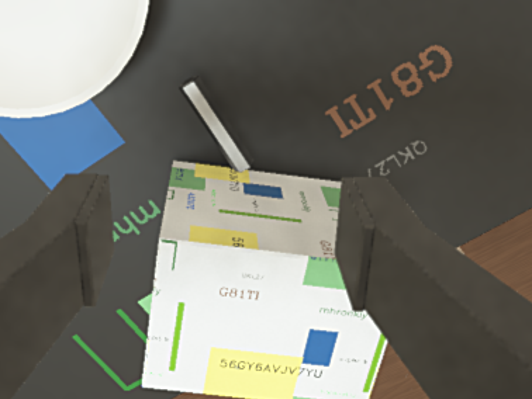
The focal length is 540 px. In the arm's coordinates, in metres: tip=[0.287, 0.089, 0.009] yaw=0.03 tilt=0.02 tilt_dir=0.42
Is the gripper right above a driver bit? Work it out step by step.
Driver bit: pixel (216, 124)
Going straight down, the gripper lands at: (221, 106)
Gap right in the image: about -0.001 m
Gap up in the image: about -0.004 m
Image right, in the arm's axes = (cos(yaw), sin(yaw)) = (cos(0.03), sin(0.03)) = (1.000, 0.030)
Image up, in the arm's axes = (-sin(yaw), cos(yaw)) = (-0.030, 1.000)
Move = gap right * image right + gap up * image up = -0.001 * (1.000, 0.030) + (-0.004) * (-0.030, 1.000) = (-0.001, -0.004) m
Target = tip + move = (0.287, 0.089) + (-0.001, -0.004) = (0.286, 0.085) m
Length of the move = sqrt((-0.001)^2 + (-0.004)^2) = 0.004 m
Lined up (within 0.02 m)? 0.004 < 0.02, so yes
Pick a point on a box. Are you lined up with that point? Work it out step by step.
Box: pixel (256, 292)
Going straight down, the gripper lands at: (221, 106)
Gap right in the image: about 0.011 m
Gap up in the image: about -0.040 m
Image right, in the arm's axes = (cos(yaw), sin(yaw)) = (cos(0.03), sin(0.03)) = (1.000, 0.030)
Image up, in the arm's axes = (-sin(yaw), cos(yaw)) = (-0.030, 1.000)
Move = gap right * image right + gap up * image up = 0.011 * (1.000, 0.030) + (-0.040) * (-0.030, 1.000) = (0.012, -0.040) m
Target = tip + move = (0.287, 0.089) + (0.012, -0.040) = (0.299, 0.049) m
Length of the move = sqrt(0.012^2 + (-0.040)^2) = 0.042 m
Lined up (within 0.02 m)? 0.042 >= 0.02, so no
